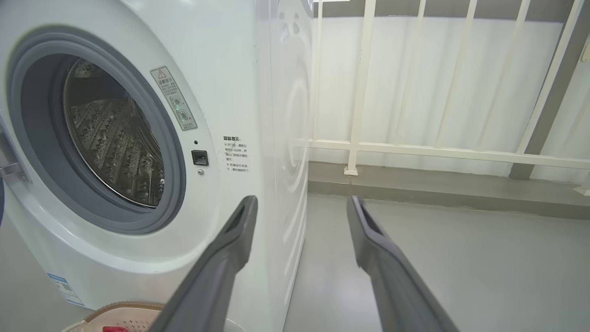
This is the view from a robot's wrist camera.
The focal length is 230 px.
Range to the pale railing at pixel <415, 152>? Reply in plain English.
Approximately 100.6 cm.

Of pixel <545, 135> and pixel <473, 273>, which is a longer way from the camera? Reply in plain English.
Pixel <545, 135> lies farther out.

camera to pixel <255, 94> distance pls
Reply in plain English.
23.7 cm.

